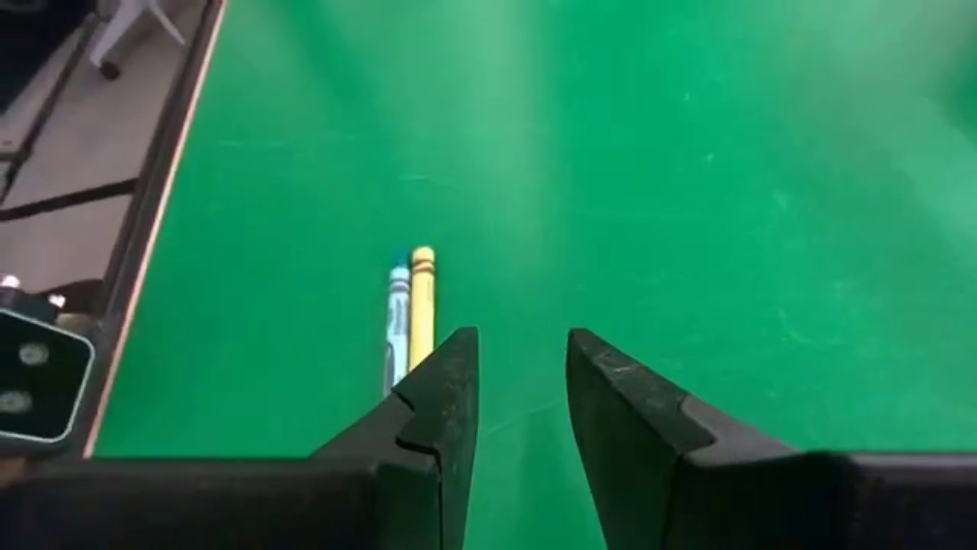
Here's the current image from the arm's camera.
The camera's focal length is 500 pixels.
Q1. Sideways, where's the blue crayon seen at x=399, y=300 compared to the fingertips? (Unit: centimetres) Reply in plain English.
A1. The left-right offset of the blue crayon seen at x=399, y=300 with respect to the end effector is 4 centimetres left.

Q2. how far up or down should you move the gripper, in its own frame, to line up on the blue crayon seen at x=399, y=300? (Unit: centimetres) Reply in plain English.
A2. In the gripper's frame, the vertical correction needed to align with the blue crayon seen at x=399, y=300 is 2 centimetres down.

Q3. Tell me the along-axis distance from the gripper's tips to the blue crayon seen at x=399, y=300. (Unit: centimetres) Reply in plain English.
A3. For the fingertips to be even with the blue crayon seen at x=399, y=300, the arm must advance 8 centimetres.

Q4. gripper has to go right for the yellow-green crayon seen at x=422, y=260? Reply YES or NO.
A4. NO

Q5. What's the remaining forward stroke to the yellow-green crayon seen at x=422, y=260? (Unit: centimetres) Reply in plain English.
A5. Along the gripper's pointing direction, the yellow-green crayon seen at x=422, y=260 lies ahead of the fingertips by 9 centimetres.

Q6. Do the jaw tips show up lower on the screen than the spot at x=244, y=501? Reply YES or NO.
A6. NO.

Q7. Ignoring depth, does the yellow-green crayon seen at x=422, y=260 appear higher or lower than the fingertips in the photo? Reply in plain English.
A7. The yellow-green crayon seen at x=422, y=260 is higher in the photo.

